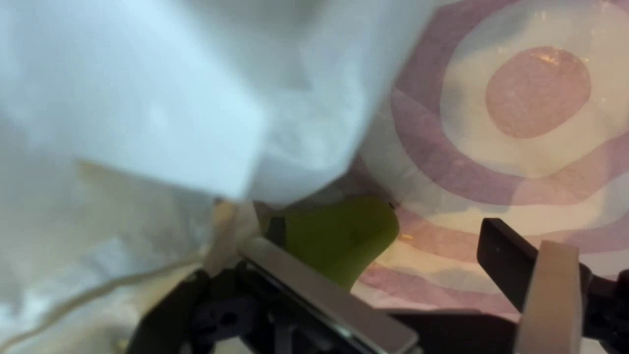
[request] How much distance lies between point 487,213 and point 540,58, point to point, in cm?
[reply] 8.4
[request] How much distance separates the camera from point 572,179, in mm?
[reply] 188
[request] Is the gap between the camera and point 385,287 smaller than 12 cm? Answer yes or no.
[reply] no
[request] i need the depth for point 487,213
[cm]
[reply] 20.3
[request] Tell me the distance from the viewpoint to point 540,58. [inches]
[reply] 6.3
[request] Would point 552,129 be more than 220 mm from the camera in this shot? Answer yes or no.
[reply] no
